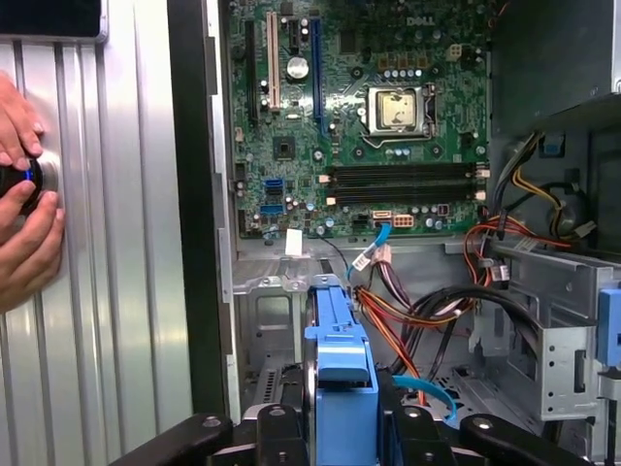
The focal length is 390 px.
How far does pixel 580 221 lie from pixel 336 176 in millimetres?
251

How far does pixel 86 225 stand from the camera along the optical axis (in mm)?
393

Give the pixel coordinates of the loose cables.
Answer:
(408,321)

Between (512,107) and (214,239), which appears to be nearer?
(214,239)

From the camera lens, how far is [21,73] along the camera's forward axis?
38.0 cm

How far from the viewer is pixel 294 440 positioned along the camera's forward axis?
0.306 feet

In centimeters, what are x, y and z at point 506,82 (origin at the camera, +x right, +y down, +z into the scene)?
(18.2, -14.5, 35.4)

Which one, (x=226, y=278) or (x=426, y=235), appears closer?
(x=226, y=278)

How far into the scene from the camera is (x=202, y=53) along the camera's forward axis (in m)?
0.211

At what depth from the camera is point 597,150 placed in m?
0.374

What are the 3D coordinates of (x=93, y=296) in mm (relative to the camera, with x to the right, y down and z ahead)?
(-228, 62, 400)

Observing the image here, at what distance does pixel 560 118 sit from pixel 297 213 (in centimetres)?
23.5

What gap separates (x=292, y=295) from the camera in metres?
0.246

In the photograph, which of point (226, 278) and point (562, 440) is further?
point (562, 440)

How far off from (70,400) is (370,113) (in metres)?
0.430

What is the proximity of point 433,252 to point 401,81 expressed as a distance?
0.564 ft

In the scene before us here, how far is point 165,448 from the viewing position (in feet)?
0.304

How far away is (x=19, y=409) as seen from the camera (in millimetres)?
403
